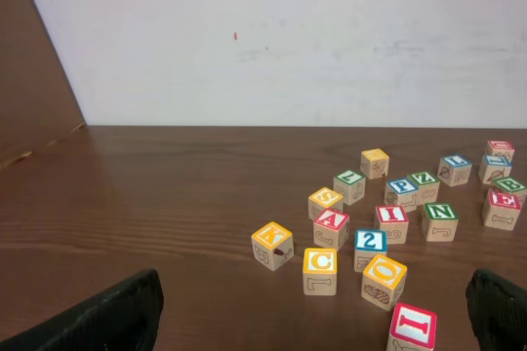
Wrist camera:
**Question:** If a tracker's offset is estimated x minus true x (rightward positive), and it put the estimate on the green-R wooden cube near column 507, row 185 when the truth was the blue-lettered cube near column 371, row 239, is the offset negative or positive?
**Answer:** positive

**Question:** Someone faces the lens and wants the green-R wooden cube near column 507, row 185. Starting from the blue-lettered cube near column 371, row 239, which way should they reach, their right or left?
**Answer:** left

